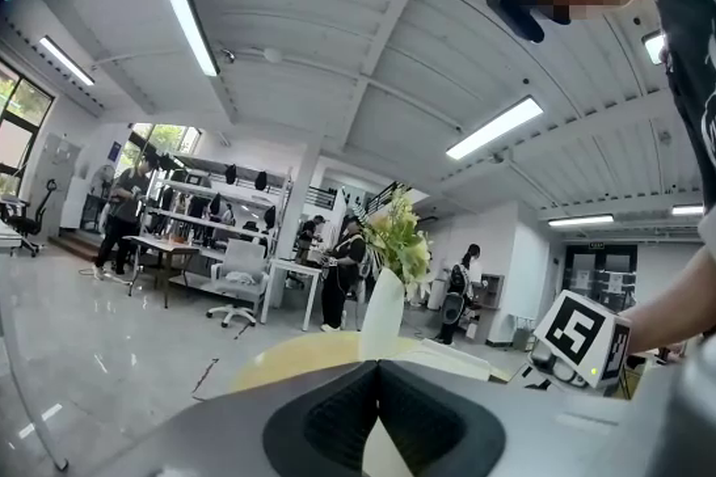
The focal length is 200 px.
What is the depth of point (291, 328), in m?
2.310
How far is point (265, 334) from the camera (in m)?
1.912
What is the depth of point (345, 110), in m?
2.377
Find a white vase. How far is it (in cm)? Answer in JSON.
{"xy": [380, 320], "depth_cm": 37.1}
